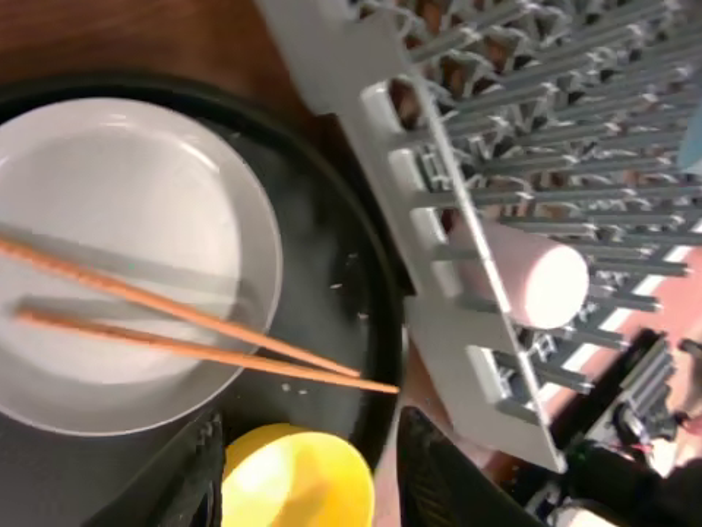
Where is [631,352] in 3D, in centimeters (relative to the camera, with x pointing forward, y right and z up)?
(56.3, 31.7, -10.1)

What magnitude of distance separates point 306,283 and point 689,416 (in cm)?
258.6

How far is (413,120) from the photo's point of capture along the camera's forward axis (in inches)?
11.35

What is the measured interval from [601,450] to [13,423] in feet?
1.627

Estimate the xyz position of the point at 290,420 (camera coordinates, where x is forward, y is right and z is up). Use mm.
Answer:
(342, -45, -114)

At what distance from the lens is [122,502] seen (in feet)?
0.191

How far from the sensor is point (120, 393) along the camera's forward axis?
0.275 metres

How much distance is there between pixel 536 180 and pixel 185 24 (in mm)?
323

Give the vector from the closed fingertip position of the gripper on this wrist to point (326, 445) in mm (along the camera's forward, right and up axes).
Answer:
(223, -8, -88)

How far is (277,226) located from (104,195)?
0.110 meters

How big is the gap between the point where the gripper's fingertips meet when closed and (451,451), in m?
0.031

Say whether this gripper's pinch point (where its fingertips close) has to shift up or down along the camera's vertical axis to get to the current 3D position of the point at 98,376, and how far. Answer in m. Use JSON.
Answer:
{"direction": "down", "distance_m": 0.033}

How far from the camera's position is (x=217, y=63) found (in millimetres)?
297

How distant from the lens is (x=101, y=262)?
265 millimetres

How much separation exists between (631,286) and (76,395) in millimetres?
511

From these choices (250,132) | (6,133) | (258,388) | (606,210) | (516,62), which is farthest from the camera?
(606,210)

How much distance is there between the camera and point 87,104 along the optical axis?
0.239m

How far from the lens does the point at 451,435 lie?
0.433 metres

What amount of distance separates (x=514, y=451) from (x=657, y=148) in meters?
0.301

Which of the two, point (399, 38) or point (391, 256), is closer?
point (399, 38)

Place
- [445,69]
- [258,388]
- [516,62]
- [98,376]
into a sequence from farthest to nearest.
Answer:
[516,62] > [445,69] > [258,388] > [98,376]

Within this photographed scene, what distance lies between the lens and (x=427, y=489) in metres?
0.071

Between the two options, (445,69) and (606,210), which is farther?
(606,210)

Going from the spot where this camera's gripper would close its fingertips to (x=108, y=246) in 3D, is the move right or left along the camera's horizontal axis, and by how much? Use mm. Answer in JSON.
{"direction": "left", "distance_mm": 133}

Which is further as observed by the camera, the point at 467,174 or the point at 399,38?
the point at 467,174

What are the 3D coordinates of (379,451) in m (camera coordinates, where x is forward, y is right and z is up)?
(0.364, 0.021, -0.143)

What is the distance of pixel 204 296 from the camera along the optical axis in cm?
30.0
